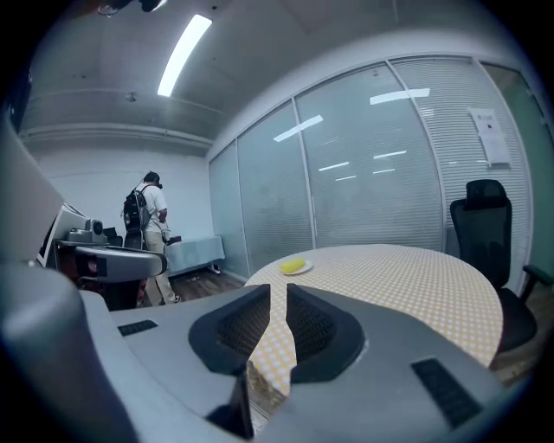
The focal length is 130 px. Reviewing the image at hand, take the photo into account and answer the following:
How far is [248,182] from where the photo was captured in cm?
170.4

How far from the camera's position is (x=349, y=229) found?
99.0cm

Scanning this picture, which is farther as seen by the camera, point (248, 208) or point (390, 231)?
point (248, 208)

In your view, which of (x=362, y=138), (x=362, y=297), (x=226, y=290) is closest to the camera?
(x=362, y=297)

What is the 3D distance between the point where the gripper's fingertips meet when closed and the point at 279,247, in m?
1.391

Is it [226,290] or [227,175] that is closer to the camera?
[226,290]

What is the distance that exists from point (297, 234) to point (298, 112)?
131.2cm

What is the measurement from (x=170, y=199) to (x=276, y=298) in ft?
8.908

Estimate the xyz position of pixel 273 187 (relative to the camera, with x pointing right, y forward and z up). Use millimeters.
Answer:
(-56, 1450, 382)

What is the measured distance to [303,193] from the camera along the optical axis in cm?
122.9

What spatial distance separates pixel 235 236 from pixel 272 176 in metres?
1.127

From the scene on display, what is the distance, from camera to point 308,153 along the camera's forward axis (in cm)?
114.7

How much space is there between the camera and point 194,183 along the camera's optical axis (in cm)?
235.0

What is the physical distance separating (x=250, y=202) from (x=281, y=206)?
521 mm

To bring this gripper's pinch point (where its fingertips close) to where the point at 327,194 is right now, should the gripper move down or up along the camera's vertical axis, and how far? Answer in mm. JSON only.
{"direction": "up", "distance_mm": 286}

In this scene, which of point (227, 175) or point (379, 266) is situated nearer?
point (379, 266)

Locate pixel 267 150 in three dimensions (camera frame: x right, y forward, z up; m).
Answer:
(-0.132, 1.461, 0.844)

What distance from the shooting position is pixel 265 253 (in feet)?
5.335

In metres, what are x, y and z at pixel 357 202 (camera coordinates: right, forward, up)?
(0.628, 0.930, 0.143)

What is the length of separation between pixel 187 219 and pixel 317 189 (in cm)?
240.1

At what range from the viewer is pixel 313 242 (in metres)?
1.197

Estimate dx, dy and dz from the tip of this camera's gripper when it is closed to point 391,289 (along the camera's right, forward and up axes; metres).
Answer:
(0.364, 0.199, -0.162)

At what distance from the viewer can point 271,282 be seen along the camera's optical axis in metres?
0.506

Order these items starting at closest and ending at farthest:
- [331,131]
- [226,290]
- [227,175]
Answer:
[331,131] → [226,290] → [227,175]

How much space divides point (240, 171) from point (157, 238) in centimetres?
142.5

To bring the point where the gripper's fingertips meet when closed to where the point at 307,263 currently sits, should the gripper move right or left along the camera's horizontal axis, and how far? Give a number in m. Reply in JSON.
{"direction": "right", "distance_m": 0.163}

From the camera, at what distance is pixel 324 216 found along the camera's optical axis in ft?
3.681
